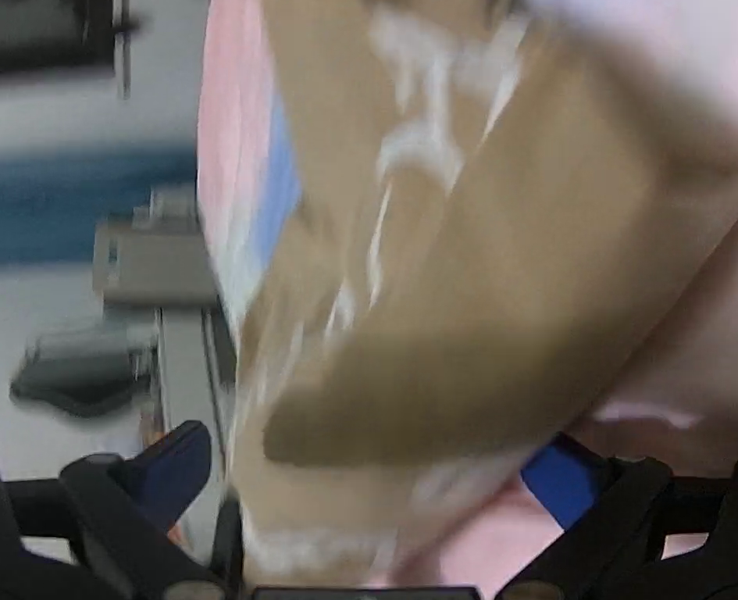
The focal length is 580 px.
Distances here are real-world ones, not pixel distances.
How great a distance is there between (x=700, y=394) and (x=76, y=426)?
1.902 metres

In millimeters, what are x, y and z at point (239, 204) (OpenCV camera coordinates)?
(-133, -99, 583)

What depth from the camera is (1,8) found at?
4.816ft

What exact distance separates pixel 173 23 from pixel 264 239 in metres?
1.488

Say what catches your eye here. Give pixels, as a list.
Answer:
- paper bag (497, 245)

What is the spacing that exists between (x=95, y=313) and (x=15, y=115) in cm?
79.5

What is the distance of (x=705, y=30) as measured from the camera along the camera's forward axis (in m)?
0.099

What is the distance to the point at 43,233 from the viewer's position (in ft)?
6.415

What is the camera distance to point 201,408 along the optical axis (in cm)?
141.3

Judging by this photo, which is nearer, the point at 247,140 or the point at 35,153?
the point at 247,140

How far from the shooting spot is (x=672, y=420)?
0.122 meters

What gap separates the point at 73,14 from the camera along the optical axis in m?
1.576

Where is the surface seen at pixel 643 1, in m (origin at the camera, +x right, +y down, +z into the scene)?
(0.065, -0.070, 0.113)

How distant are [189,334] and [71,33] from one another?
1.127 metres

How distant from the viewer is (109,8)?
154.8cm

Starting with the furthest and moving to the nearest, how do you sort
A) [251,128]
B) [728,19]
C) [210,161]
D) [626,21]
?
[210,161]
[251,128]
[626,21]
[728,19]

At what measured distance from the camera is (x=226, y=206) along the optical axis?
2.126 ft

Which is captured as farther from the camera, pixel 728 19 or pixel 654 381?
pixel 654 381
